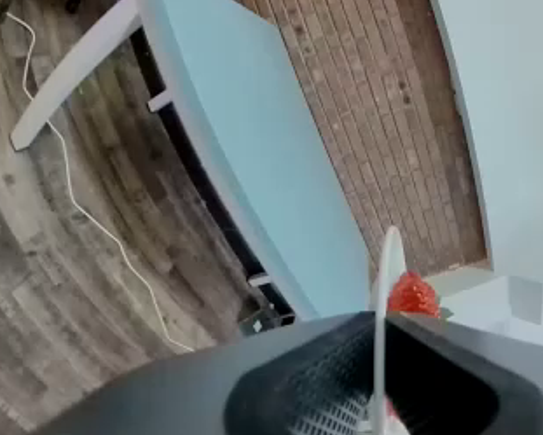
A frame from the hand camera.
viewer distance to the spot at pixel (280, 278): 0.601 m
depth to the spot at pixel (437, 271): 1.349 m
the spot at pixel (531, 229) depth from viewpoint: 0.915 m
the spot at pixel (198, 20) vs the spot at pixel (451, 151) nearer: The spot at pixel (198, 20)
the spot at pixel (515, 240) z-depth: 0.972 m
